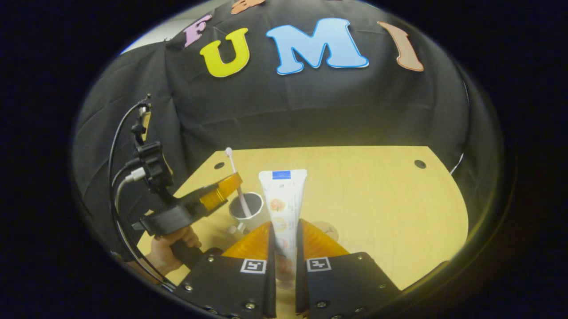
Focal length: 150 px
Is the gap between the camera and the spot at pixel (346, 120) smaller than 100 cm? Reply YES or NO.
YES
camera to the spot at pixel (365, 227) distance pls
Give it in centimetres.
around 26.2 cm
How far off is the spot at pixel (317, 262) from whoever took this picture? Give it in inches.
around 2.6 in
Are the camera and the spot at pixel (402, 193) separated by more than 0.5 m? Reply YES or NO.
NO
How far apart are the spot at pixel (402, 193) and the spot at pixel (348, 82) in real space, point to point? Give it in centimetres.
around 45.7 cm
